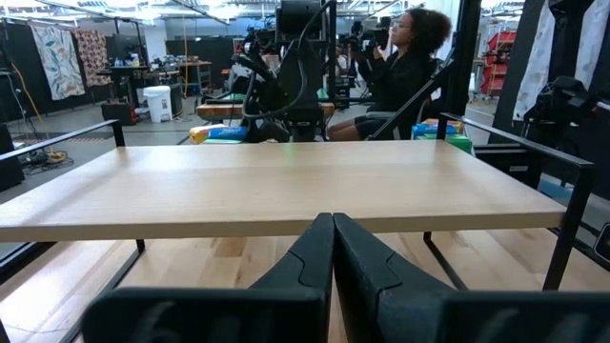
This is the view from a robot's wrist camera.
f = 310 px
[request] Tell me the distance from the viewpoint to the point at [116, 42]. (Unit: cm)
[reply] The point at [116, 42] sits about 312.1 centimetres away.
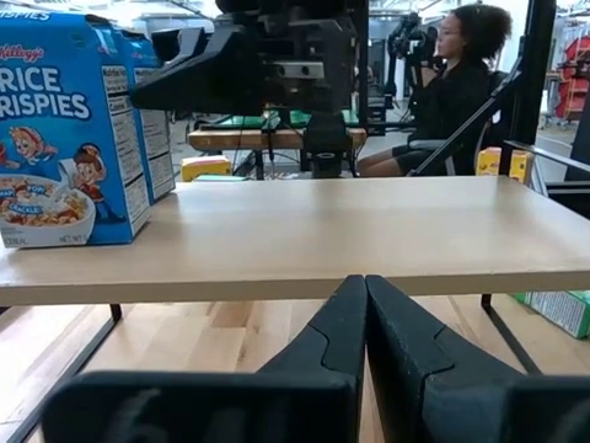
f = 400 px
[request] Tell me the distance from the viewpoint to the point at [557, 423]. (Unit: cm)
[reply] The point at [557, 423] sits about 3.4 centimetres away.
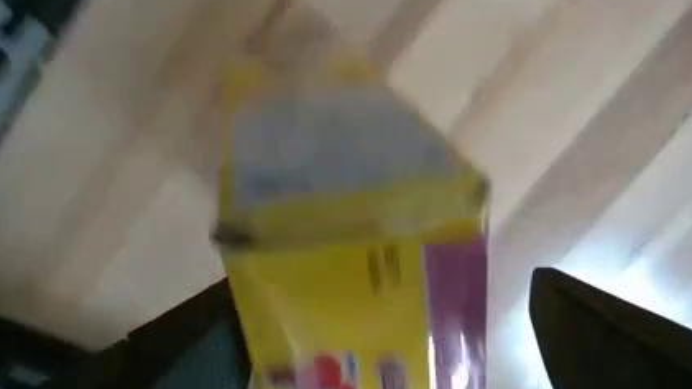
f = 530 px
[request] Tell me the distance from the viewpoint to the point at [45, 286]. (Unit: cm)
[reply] The point at [45, 286] sits about 20.0 centimetres away.
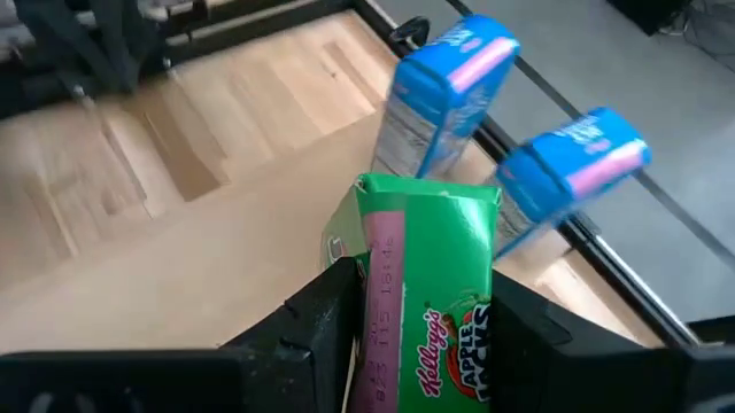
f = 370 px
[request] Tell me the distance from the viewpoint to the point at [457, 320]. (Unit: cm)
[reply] The point at [457, 320] sits about 7.9 centimetres away.
